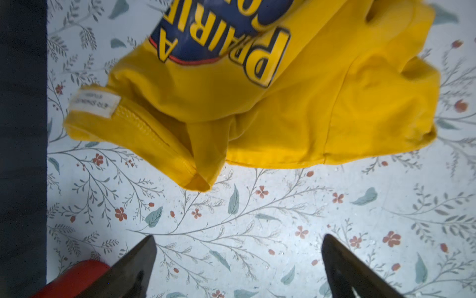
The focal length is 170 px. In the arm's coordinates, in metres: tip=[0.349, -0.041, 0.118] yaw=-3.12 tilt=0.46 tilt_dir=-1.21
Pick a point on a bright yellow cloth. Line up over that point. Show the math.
Bright yellow cloth: pixel (339, 97)
Where the gripper would land: (250, 191)
Offset right in the picture ≈ 0.085 m
Offset up in the picture ≈ 0.094 m
Picture right, in the arm's axes = (cos(yaw), sin(yaw)) = (cos(-3.12), sin(-3.12)) = (-1.000, -0.022)
Picture up, in the arm's axes = (-sin(yaw), cos(yaw)) = (0.022, -1.000)
Move = offset right × picture right + offset up × picture up = 0.085 × (-1.000, -0.022) + 0.094 × (0.022, -1.000) = (-0.083, -0.096) m
New position = tip + move = (0.349, -0.041) + (-0.083, -0.096) = (0.266, -0.137) m
Distance to move = √((-0.083)² + (-0.096)²) = 0.127 m
Lined up to begin with (within 0.02 m)? 0.127 ≥ 0.02, so no
